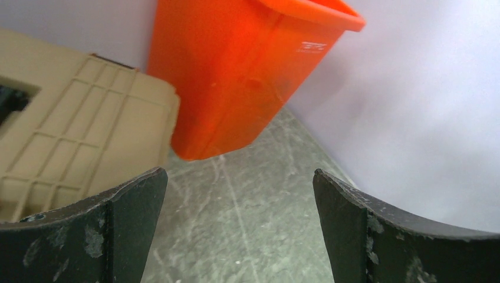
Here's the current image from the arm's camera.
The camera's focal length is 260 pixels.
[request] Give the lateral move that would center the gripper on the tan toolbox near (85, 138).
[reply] I need to move sideways to line up with the tan toolbox, and the move is 0.152 meters left.
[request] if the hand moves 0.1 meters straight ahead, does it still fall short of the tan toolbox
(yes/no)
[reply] No
